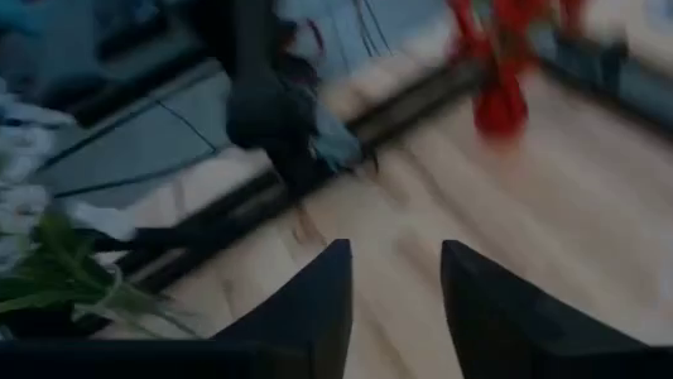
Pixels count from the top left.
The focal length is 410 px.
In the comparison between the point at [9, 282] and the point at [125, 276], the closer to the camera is the point at [9, 282].
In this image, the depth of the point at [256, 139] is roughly 46.1 cm.
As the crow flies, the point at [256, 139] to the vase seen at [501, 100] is 29.7 cm.
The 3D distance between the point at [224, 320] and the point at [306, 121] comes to 24.8 cm.
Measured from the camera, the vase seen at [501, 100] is 49.2 cm away.
